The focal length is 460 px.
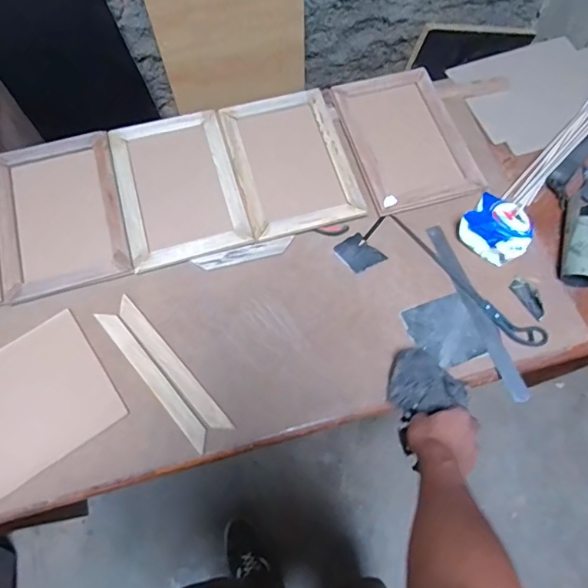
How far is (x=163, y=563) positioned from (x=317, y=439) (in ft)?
1.809

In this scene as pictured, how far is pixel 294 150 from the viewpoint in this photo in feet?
2.837

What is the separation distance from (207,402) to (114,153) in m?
0.489

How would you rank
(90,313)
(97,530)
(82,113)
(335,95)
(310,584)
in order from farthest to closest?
1. (97,530)
2. (310,584)
3. (82,113)
4. (335,95)
5. (90,313)

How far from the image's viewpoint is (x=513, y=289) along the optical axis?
0.784 m

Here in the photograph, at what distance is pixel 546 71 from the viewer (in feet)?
3.230

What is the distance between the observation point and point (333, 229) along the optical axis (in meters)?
0.821

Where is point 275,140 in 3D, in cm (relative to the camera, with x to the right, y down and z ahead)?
(-3.4, -29.3, 87.7)

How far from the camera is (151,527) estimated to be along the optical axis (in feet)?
4.349

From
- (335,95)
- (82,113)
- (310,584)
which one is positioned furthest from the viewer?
(310,584)

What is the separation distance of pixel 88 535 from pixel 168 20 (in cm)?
134.6

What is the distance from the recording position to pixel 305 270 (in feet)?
2.623

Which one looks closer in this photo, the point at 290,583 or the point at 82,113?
the point at 82,113

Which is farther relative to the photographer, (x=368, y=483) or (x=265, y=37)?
(x=368, y=483)

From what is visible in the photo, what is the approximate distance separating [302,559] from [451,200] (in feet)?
3.264

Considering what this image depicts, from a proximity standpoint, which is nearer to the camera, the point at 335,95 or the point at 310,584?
the point at 335,95

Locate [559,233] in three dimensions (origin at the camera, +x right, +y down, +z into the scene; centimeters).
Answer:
(47.7, -10.8, 82.9)

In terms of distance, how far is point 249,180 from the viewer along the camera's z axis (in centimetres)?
83.8

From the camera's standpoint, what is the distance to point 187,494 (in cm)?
135.1

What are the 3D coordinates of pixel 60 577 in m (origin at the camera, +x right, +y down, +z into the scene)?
(-0.645, 0.783, 1.273)

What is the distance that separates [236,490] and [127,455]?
2.429 feet

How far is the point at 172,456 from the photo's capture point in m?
0.683

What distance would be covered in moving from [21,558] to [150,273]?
1.034 meters
